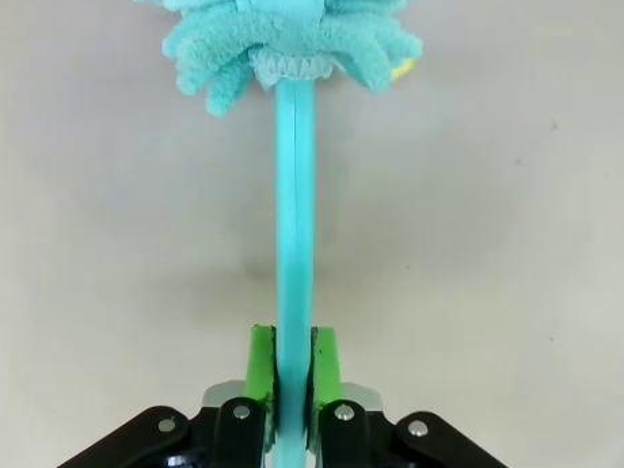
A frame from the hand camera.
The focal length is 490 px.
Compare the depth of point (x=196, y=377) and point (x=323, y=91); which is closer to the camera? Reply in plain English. Pretty sure it's point (x=323, y=91).
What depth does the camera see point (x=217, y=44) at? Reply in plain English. The depth is 12 centimetres.
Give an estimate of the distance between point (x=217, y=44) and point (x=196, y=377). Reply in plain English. About 17 centimetres, straight-line.
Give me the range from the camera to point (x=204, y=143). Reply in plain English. Close to 20 centimetres.
